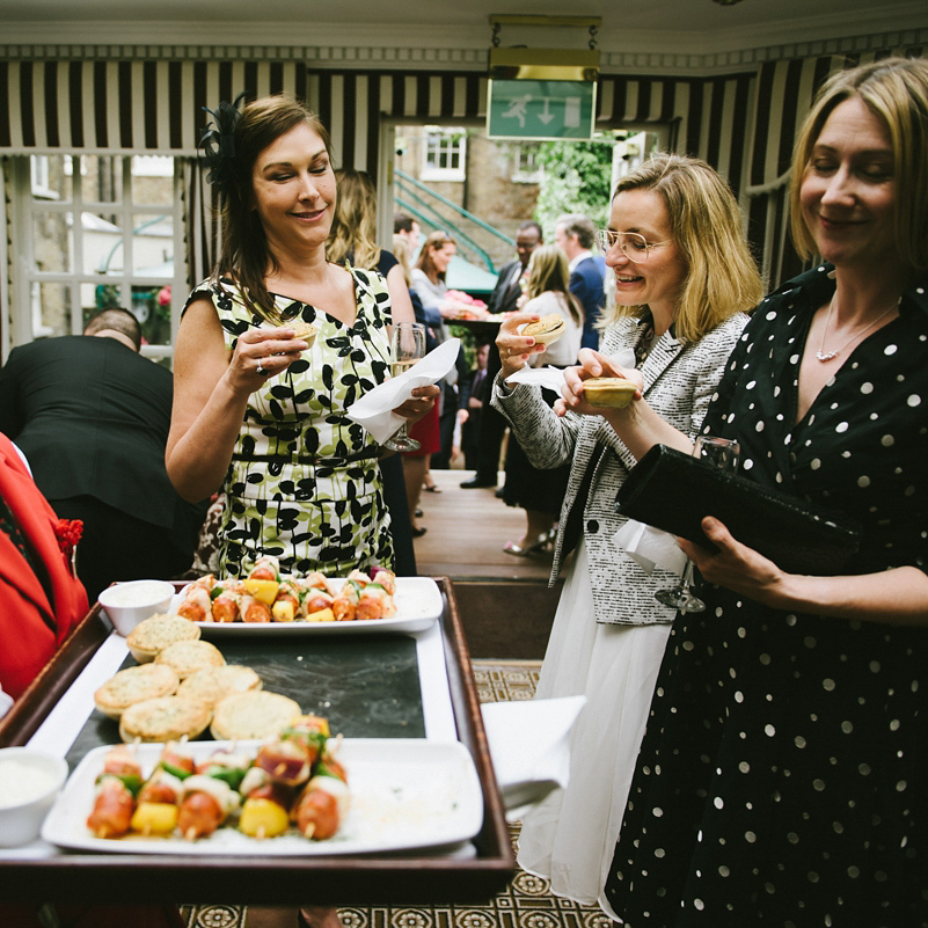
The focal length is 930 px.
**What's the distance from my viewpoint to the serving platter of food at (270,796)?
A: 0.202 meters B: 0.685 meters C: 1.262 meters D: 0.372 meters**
B

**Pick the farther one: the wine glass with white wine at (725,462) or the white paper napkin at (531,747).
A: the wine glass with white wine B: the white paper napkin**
A

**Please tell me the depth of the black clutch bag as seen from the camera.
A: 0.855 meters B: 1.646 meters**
A

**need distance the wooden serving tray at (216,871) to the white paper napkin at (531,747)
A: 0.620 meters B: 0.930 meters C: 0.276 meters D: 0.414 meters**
C

